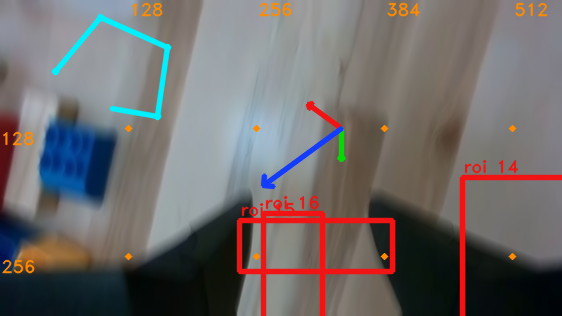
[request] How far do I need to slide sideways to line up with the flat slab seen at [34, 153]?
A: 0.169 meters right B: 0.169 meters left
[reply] B
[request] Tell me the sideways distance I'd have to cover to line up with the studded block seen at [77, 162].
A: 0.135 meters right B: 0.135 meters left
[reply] B
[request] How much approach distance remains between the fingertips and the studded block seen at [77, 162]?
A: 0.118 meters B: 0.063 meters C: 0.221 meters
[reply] B
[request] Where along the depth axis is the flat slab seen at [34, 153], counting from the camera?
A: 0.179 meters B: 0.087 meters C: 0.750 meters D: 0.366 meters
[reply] A
